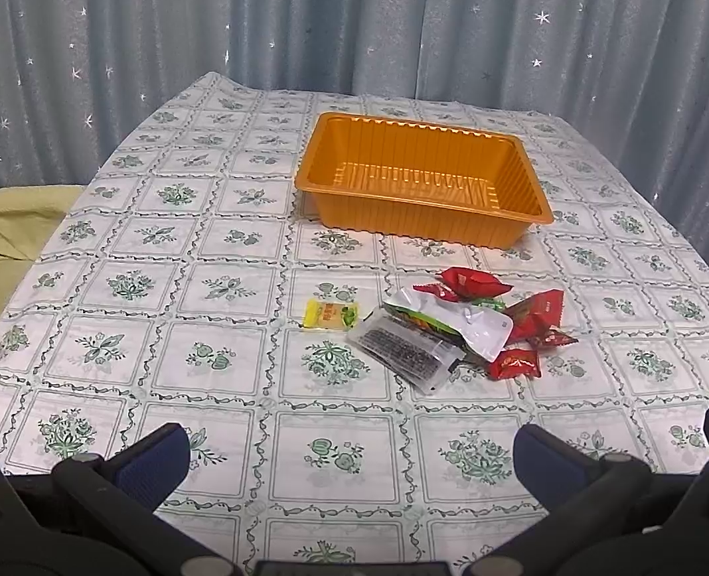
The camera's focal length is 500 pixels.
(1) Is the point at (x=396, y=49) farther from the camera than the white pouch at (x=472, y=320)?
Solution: yes
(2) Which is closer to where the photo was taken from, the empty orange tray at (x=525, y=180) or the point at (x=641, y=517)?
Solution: The point at (x=641, y=517), by the look of it.
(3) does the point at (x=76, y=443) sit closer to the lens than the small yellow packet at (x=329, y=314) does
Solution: yes
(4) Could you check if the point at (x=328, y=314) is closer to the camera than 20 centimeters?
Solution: no
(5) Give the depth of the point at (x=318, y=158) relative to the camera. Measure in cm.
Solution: Close to 55.8 centimeters.
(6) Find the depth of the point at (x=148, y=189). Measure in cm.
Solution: It's roughly 58.6 centimeters from the lens.
